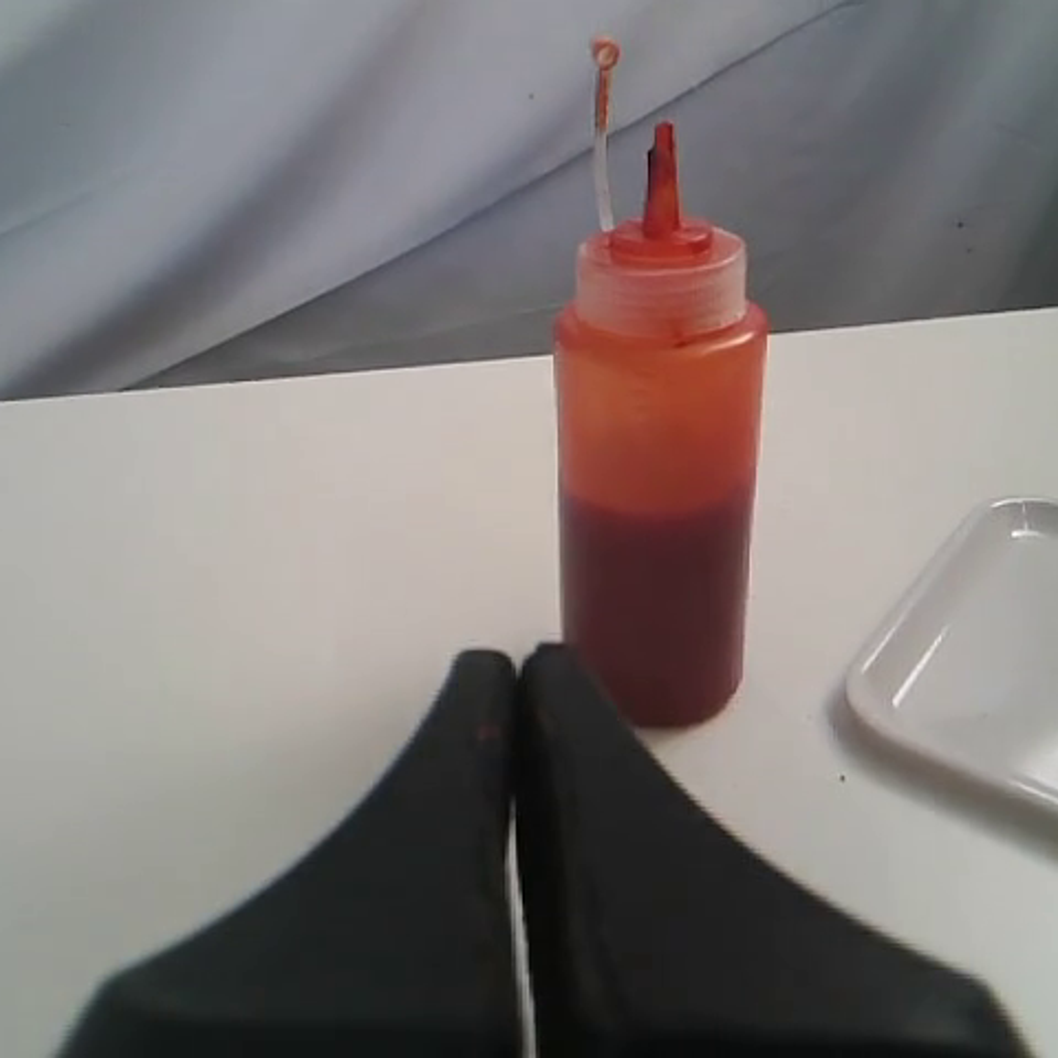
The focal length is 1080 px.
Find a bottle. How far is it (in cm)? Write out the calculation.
Pixel: (660, 336)
Endpoints: (558, 418), (756, 432)
Span in the image = √((756 − 558)² + (432 − 418)²) = 198 px
Actual span ≈ 6.5 cm
Distance from the camera = focal length × actual span / span in the image = 1080 × 6.5 / 198 = 35.5 cm
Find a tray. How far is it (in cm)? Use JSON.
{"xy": [1023, 671], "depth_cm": 41.4}
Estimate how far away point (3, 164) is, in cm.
111.1
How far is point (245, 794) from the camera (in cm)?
37.8
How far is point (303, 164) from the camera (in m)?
1.138
